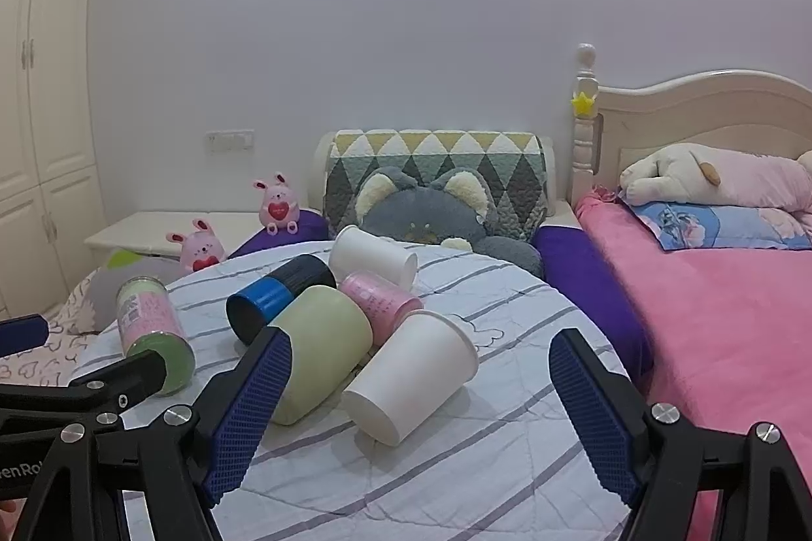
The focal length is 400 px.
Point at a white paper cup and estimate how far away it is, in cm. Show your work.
Pixel: (427, 360)
Endpoints: (380, 348), (439, 407)
Span in the image = √((439 - 380)² + (407 - 348)²) = 83 px
Actual span ≈ 5.9 cm
Distance = focal length · actual span / span in the image = 400 · 5.9 / 83 = 28.4 cm
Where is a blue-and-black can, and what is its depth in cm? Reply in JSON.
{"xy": [256, 304], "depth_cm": 33.6}
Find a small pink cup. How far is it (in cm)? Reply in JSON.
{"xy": [384, 301], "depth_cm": 35.1}
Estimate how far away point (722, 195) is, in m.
0.945
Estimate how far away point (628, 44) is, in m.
1.089
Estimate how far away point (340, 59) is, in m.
1.251
